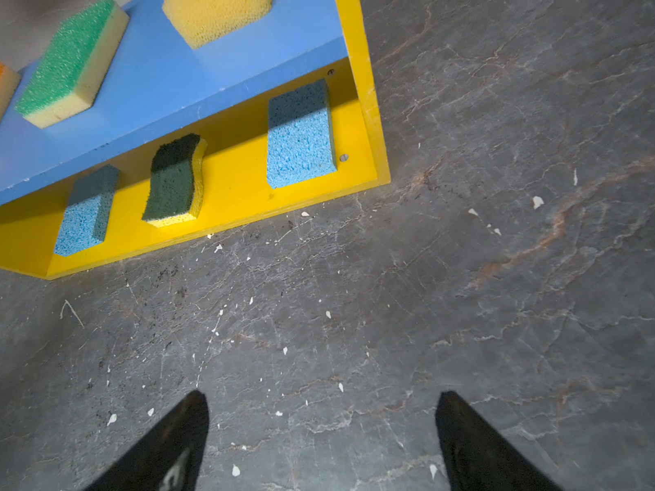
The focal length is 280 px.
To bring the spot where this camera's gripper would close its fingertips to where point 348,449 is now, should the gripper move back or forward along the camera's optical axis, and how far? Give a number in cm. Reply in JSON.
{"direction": "forward", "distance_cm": 11.3}

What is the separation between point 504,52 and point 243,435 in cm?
42.8

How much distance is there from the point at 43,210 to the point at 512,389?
606 millimetres

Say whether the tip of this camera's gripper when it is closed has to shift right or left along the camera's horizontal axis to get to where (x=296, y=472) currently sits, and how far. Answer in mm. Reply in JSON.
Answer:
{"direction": "left", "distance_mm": 24}

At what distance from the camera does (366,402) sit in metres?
0.22

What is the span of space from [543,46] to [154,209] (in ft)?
1.47

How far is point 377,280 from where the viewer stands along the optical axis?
9.74 inches

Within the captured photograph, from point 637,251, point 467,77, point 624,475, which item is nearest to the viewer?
point 624,475

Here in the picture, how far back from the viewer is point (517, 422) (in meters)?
0.18

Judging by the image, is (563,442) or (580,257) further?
(580,257)

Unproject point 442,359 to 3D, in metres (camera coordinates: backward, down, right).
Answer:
(-0.210, 0.081, 0.088)

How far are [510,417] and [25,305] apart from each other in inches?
24.14

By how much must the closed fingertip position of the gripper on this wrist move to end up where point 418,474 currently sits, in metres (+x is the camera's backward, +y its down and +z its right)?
(-0.095, 0.097, 0.063)

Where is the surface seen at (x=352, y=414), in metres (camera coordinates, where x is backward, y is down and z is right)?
(-0.215, 0.123, 0.019)

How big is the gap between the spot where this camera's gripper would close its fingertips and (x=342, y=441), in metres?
0.15

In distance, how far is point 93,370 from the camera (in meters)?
0.32

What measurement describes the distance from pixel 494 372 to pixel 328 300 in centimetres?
13.8

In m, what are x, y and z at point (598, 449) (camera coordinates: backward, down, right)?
(-0.168, 0.116, 0.165)

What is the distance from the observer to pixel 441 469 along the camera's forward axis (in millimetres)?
188

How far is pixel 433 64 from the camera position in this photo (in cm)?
31.3

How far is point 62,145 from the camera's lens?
22.1 cm

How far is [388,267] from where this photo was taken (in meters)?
0.25

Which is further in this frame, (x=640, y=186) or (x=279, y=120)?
(x=279, y=120)

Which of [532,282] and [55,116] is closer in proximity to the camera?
[532,282]

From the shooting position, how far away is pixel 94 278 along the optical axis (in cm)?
37.4

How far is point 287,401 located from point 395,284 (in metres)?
0.13

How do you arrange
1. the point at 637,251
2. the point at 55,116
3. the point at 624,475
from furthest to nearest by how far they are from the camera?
the point at 55,116 > the point at 637,251 > the point at 624,475
